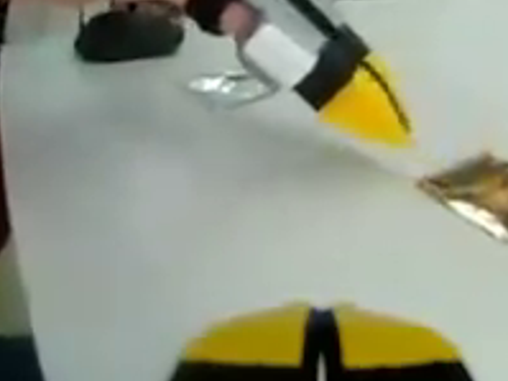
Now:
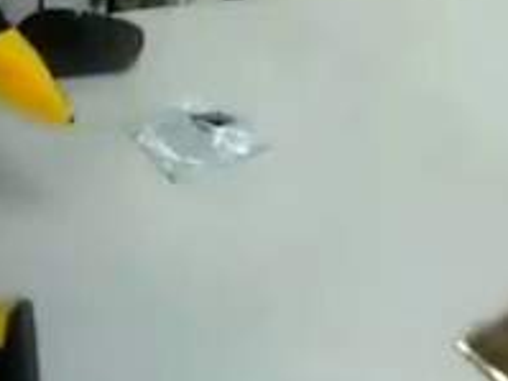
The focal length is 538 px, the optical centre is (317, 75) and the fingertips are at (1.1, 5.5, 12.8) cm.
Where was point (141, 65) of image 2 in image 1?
[183, 50]
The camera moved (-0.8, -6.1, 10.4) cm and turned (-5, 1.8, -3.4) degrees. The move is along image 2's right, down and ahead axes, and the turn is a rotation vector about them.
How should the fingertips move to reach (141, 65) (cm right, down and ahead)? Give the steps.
Match in image 1: (183, 50)
Lens distortion: small
With the camera's turn undone = (183, 50) rotated by (5, -1.8, 3.4) degrees = (167, -6)
Disparity in y = -6 - 65 = -71 px
Pixels from centre = -6 - 75 = -81 px
Depth = (focal length * move down - pixels from centre * move ahead) / disparity = (538 * (-6.1) - (-81) * 10.4) / (-71) = (-3281.8 - (-842.4)) / (-71) = -2439.4 / (-71) = 34.4 cm
Right of the camera ~ -11.6 cm
Down from the camera ~ -0.7 cm
From the fingertips = (right, down, depth) - fingertips = (-11.6, -0.7, 34.4) - (1.1, 5.5, 12.8) = (-12.7, -6.2, 21.6) cm
Between the fingers? no
